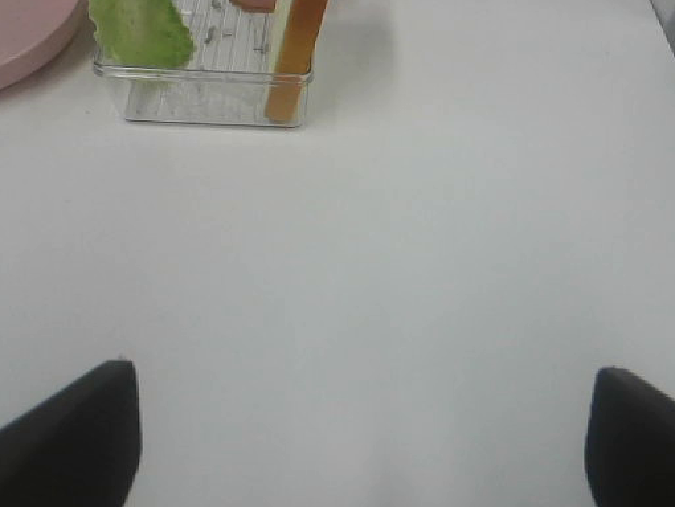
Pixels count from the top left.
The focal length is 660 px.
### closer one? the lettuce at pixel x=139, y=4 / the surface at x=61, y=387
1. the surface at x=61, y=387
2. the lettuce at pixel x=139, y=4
1

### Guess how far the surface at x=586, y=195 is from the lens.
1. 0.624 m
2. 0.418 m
2

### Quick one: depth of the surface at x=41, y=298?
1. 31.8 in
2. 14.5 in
2

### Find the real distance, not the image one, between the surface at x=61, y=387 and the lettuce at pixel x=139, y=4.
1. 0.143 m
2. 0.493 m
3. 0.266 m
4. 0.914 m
3

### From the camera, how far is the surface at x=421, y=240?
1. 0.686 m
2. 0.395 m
2

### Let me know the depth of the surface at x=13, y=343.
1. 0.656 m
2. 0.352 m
2

